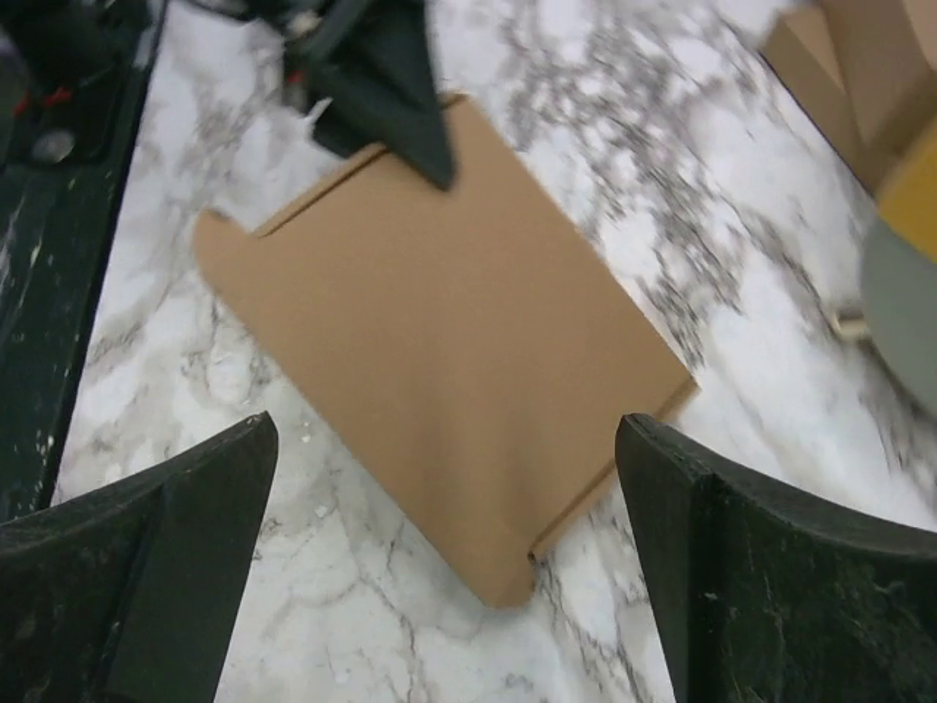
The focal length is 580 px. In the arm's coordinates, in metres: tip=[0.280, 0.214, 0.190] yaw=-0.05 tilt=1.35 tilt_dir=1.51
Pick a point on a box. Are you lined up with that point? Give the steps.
Box: at (454, 328)
Going straight down, the gripper lands at: (447, 522)
Gap right in the image ≈ 0.004 m
Gap up in the image ≈ 0.085 m
Image right, in the arm's axes = (cos(yaw), sin(yaw)) = (cos(-0.05), sin(-0.05)) = (0.999, -0.050)
Image up, in the arm's axes = (-sin(yaw), cos(yaw)) = (0.050, 0.999)
Move = gap right × image right + gap up × image up = 0.004 × (0.999, -0.050) + 0.085 × (0.050, 0.999) = (0.008, 0.085) m
Target = tip + move = (0.280, 0.214) + (0.008, 0.085) = (0.288, 0.299) m
Distance to move = √(0.008² + 0.085²) = 0.085 m
Lined up (within 0.02 m)? 0.085 ≥ 0.02, so no
